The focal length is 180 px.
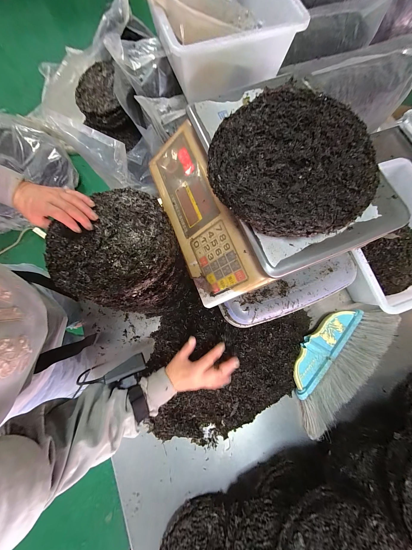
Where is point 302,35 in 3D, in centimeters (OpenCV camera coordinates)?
(28.2, -69.5, 54.3)

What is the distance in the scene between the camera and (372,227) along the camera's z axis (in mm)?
267

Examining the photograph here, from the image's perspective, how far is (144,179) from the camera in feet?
1.682

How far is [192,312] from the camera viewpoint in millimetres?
477

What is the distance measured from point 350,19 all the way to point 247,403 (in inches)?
44.18

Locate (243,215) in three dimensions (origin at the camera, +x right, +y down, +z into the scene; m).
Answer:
(0.046, -0.072, 0.228)

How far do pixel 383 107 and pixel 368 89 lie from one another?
0.338 ft

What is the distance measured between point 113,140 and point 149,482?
0.860m

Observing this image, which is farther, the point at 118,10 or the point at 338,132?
the point at 118,10

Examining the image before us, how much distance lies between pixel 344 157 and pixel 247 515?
618 mm

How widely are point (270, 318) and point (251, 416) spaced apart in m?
0.263

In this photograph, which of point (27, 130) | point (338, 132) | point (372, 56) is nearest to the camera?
point (338, 132)

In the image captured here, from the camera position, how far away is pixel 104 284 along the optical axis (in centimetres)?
28.2

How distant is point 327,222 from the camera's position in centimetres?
22.2

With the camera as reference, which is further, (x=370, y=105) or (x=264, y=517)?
(x=370, y=105)

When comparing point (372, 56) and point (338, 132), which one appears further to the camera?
point (372, 56)

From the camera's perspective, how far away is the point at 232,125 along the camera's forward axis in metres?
0.255

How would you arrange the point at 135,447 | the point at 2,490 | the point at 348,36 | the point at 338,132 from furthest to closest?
the point at 348,36 > the point at 135,447 > the point at 338,132 > the point at 2,490

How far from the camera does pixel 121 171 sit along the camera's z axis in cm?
50.8

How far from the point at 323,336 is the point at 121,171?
689mm

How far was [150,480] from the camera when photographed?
16.40 inches

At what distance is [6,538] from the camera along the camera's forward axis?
0.161m

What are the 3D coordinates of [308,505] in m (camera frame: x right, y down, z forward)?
(0.176, 0.397, 0.313)
